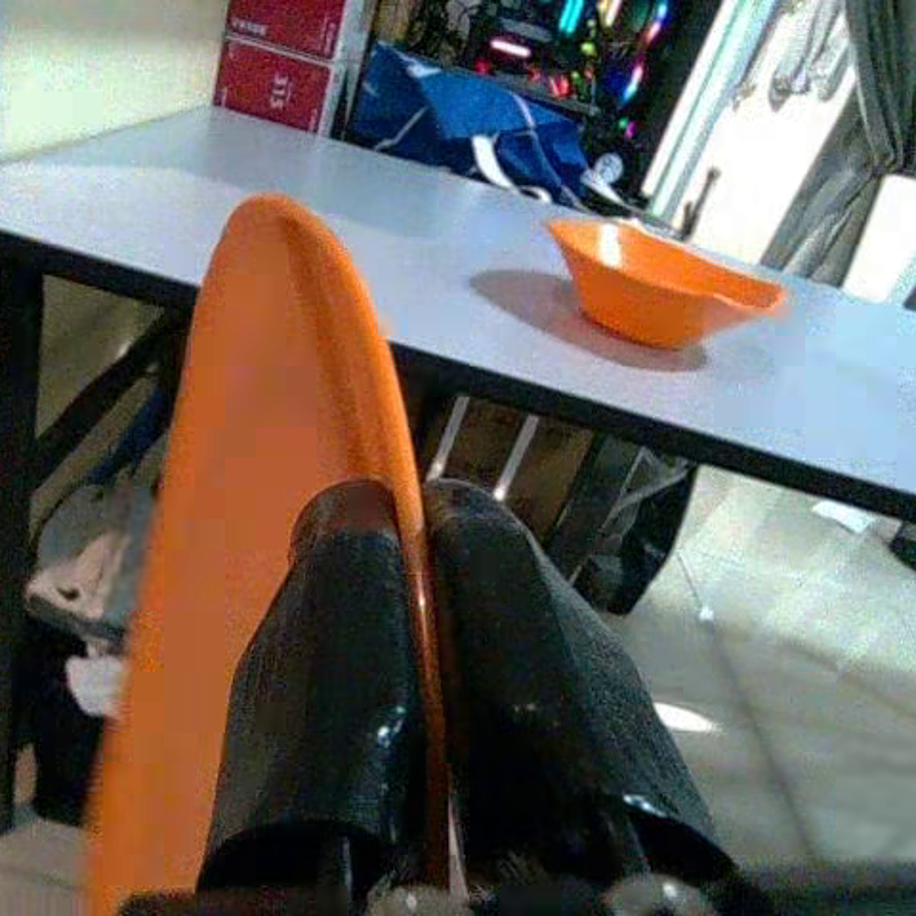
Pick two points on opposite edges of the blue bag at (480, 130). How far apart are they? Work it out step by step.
Physical size ≈ 37.1 cm
Opposite edges: (359, 90), (587, 166)
Size in the image = √((587 − 359)² + (166 − 90)²) = 240 px
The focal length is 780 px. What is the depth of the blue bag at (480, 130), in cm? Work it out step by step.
Distance = focal length × physical size / size in the image = 780 × 37.1 / 240 = 120.6 cm
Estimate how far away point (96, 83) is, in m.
0.690
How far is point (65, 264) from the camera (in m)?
0.475
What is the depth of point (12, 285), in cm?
51.3
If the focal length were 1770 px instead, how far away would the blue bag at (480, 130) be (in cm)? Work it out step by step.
Distance = focal length × physical size / size in the image = 1770 × 37.1 / 240 = 273.6 cm
